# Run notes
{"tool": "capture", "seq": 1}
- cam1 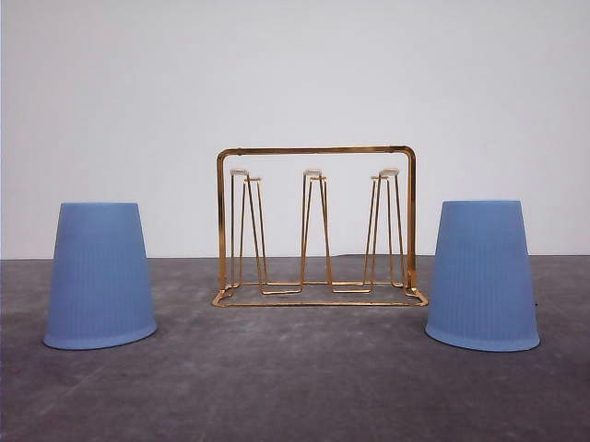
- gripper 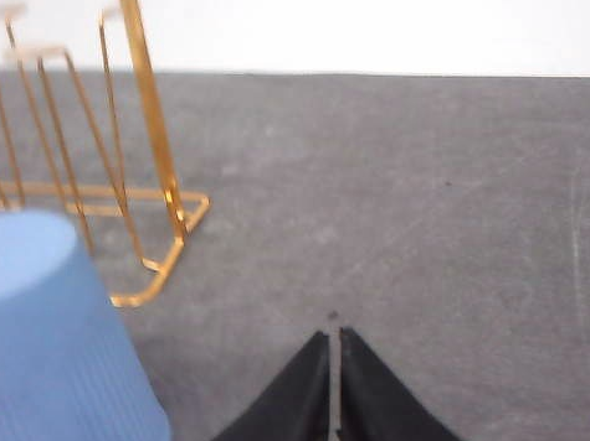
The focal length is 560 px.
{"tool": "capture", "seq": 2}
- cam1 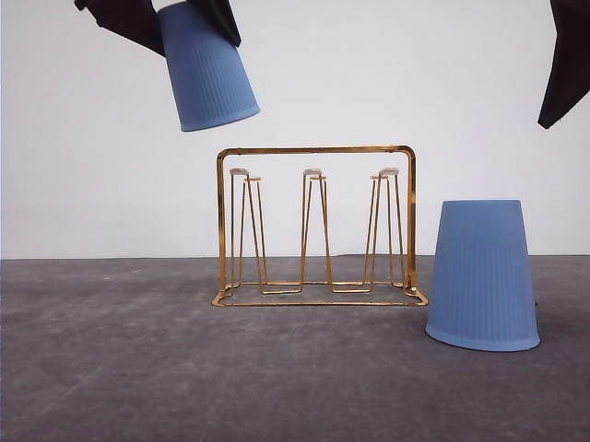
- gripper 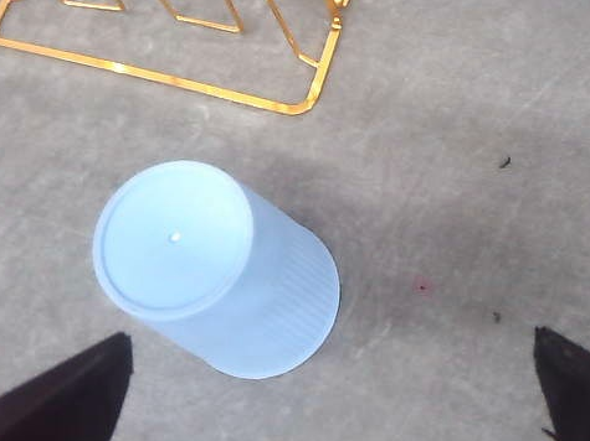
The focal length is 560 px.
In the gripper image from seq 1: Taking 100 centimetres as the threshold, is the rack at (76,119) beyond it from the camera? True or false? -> false
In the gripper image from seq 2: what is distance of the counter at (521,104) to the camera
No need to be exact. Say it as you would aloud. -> twenty-nine centimetres
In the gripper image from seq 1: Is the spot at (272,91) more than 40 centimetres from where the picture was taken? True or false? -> true
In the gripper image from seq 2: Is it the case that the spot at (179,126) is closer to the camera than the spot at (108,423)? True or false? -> false
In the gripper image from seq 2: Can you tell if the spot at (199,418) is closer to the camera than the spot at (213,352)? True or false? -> false
